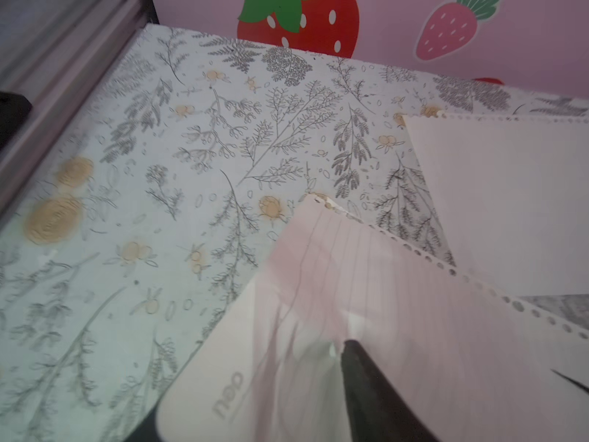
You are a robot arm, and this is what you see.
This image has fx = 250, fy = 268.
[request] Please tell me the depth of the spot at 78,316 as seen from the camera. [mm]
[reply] From the viewpoint of this photo, the spot at 78,316 is 145 millimeters away.
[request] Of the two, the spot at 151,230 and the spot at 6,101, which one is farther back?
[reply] In this photo, of the spot at 151,230 and the spot at 6,101, the more distant one is the spot at 6,101.
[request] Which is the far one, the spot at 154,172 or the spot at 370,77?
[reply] For the spot at 154,172 versus the spot at 370,77, the deeper object is the spot at 370,77.
